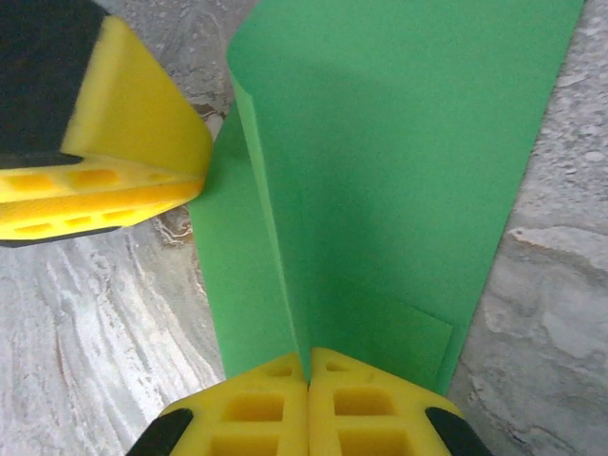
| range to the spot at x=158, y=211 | 0.124 m |
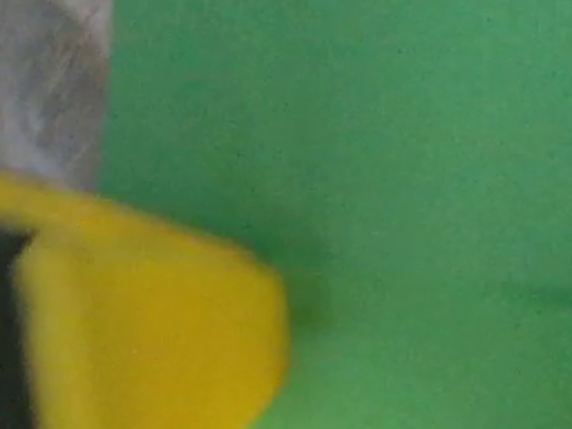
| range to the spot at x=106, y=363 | 0.084 m |
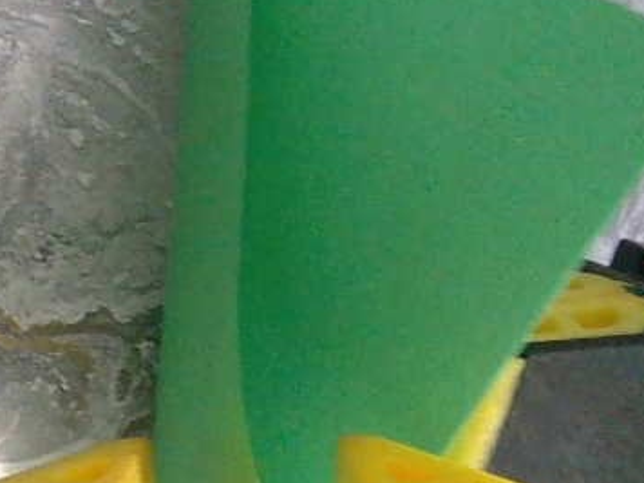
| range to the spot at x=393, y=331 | 0.102 m |
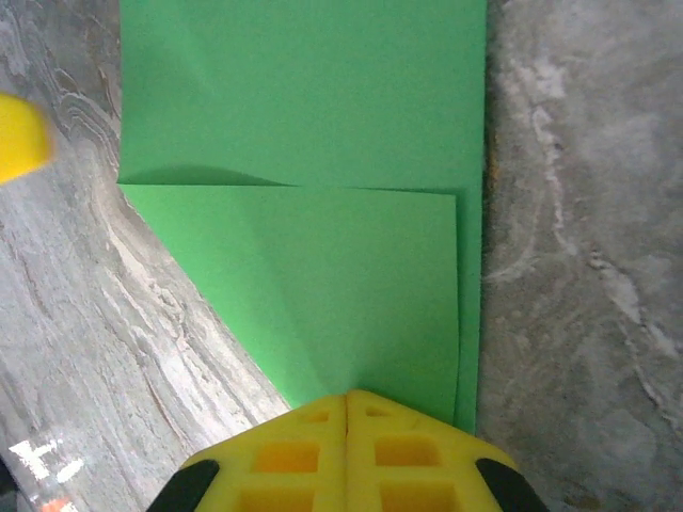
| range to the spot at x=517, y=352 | 0.072 m |
